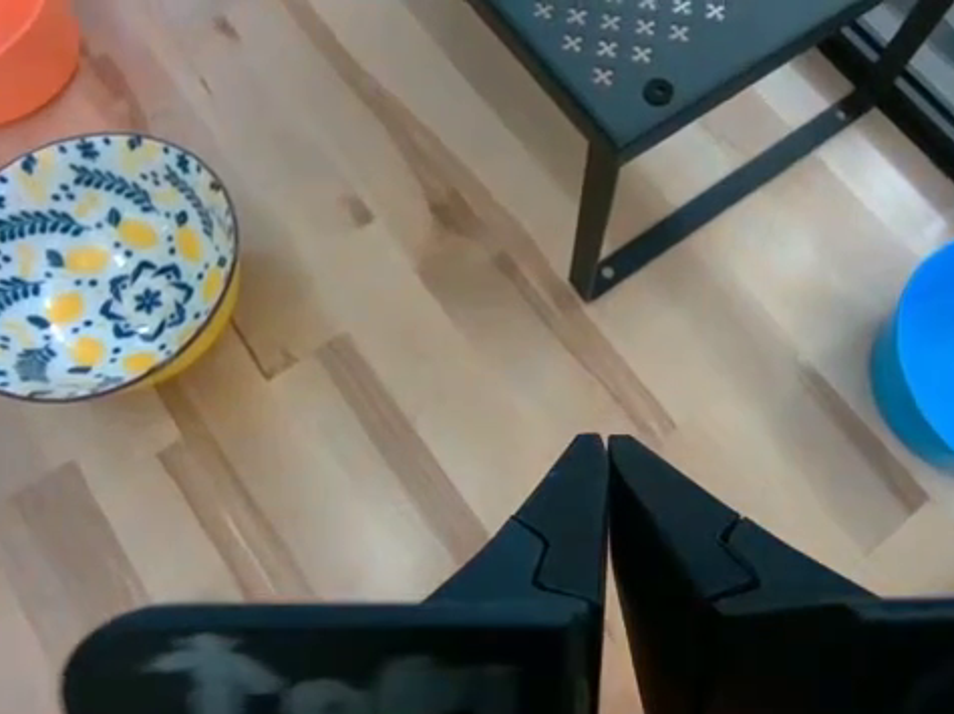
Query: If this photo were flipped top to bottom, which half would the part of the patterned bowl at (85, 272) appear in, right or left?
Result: left
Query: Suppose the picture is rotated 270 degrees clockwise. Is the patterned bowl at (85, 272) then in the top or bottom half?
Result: bottom
